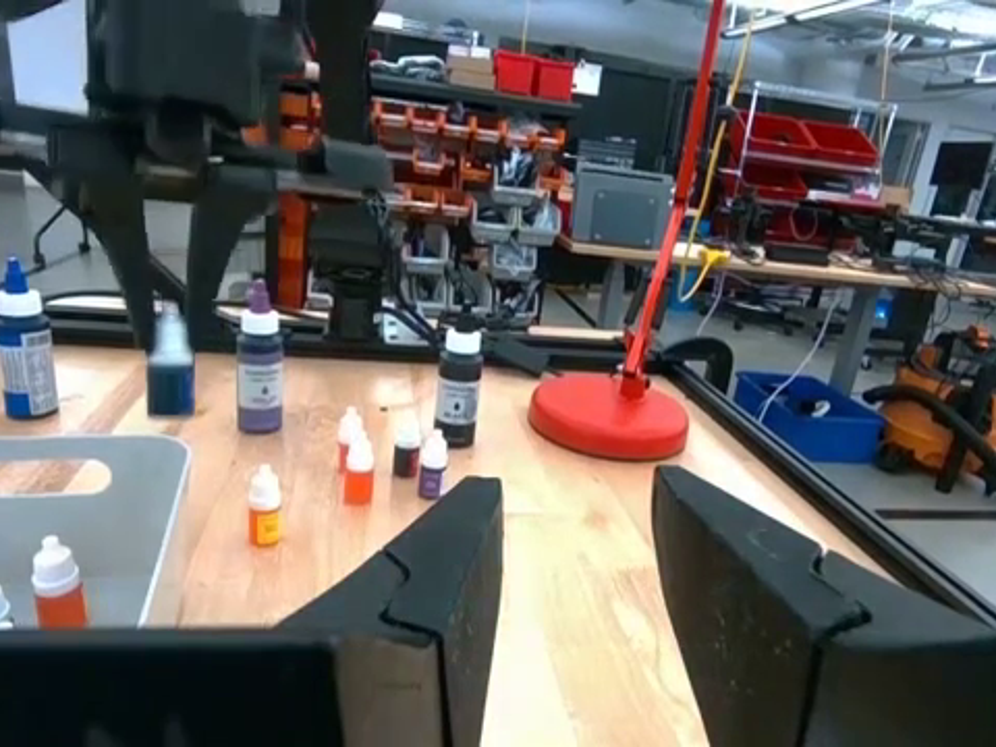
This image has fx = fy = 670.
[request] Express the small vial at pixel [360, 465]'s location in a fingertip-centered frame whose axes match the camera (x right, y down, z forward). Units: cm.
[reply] [-11.2, 3.8, 33.4]
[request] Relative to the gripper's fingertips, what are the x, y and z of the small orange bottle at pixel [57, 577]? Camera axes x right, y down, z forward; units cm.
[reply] [-21.4, 6.9, 18.6]
